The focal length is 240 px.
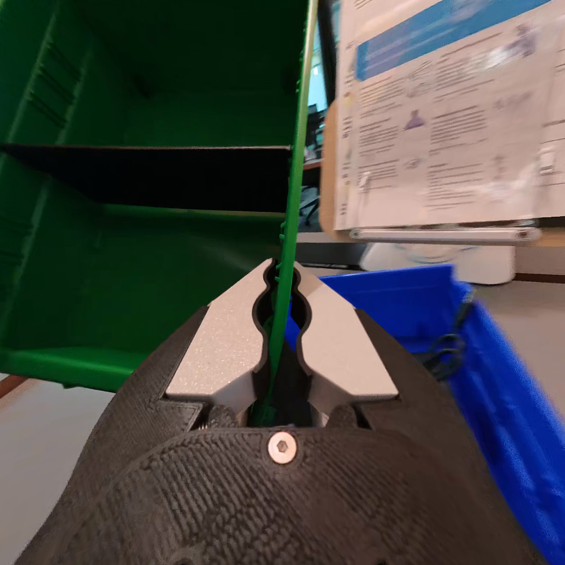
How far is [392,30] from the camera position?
0.325 meters

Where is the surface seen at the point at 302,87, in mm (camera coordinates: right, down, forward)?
(10, -101, 123)

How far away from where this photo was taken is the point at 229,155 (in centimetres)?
14.7

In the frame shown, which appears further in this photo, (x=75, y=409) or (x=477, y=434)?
(x=75, y=409)

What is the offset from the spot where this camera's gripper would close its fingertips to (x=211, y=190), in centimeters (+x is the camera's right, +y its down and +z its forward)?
(-5.4, -5.6, 2.8)

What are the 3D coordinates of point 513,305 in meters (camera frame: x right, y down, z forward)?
(0.307, 0.031, 0.315)

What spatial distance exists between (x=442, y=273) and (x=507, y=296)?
150 millimetres

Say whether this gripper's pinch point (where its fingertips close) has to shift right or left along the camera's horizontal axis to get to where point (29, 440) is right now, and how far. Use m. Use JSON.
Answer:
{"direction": "left", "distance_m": 0.378}

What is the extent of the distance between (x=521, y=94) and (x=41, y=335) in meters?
0.524

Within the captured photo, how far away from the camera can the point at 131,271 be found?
0.212m

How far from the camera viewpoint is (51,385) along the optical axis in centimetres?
44.6

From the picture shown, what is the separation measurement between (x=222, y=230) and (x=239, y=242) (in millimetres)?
19

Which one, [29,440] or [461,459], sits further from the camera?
[29,440]

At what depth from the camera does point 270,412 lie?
0.113m

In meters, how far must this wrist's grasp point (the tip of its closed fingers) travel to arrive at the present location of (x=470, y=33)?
0.379

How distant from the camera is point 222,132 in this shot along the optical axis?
233 millimetres

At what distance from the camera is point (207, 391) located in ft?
0.210

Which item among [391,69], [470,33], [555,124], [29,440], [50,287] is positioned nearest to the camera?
[50,287]

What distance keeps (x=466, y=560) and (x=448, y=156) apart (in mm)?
388

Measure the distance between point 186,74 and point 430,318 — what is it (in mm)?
376

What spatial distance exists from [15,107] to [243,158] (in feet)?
0.554

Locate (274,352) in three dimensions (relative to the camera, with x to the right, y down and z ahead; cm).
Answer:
(-0.4, 3.2, 10.8)

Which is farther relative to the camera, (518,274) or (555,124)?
(518,274)

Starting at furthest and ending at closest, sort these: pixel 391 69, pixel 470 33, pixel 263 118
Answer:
1. pixel 391 69
2. pixel 470 33
3. pixel 263 118

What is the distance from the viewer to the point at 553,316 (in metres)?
0.289

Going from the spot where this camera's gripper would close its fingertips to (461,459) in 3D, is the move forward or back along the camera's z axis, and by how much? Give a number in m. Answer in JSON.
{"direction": "back", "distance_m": 0.101}

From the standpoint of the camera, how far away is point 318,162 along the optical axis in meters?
1.602
